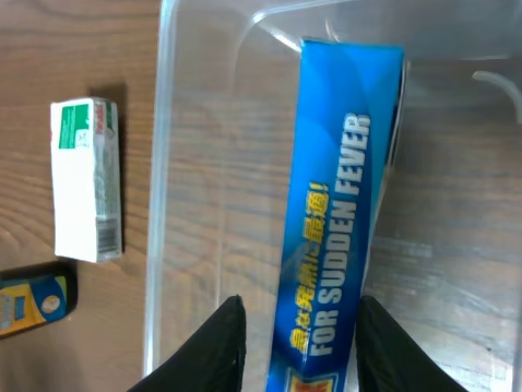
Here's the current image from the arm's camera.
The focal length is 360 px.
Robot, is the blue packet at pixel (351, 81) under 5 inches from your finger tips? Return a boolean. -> true
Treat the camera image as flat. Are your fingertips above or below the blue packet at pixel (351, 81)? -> below
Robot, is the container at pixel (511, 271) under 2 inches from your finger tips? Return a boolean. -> false
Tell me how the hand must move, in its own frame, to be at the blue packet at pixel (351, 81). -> 0.4 inches to the right, 2.4 inches up, 0.3 inches forward
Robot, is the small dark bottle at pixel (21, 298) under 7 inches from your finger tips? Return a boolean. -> false
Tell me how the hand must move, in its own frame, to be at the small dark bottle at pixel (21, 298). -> 8.5 inches to the left, 4.5 inches down, 5.5 inches forward
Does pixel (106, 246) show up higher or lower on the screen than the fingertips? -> higher
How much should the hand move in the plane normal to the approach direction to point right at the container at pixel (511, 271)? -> 3.8 inches to the right, 1.1 inches down
